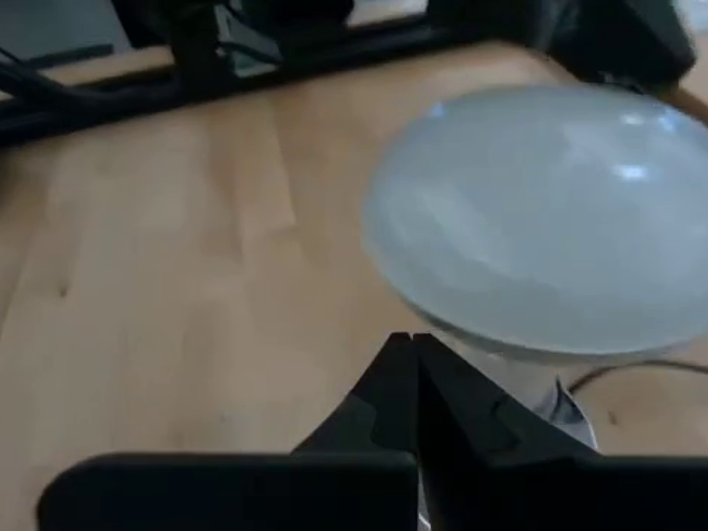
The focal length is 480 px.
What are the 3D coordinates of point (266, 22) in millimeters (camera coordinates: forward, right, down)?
(514, -93, -258)

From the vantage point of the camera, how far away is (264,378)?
0.931 feet

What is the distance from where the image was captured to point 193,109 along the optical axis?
50.6cm

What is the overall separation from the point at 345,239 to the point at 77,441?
20.6cm

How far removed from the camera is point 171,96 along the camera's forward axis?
50.6 cm

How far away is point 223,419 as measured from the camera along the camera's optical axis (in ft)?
0.882

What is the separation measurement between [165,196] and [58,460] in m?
0.221

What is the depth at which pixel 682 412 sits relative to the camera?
0.784 feet

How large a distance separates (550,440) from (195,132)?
47.8 centimetres

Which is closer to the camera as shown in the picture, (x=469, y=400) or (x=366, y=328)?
(x=469, y=400)

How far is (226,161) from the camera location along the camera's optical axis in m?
0.436

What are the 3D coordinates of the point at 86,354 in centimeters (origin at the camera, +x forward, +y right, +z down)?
(31.1, -17.1, 5.7)

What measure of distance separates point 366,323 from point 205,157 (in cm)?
24.5

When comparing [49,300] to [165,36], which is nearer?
[49,300]

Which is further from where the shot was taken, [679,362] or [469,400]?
[679,362]

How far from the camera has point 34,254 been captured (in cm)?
38.4

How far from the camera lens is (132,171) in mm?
443
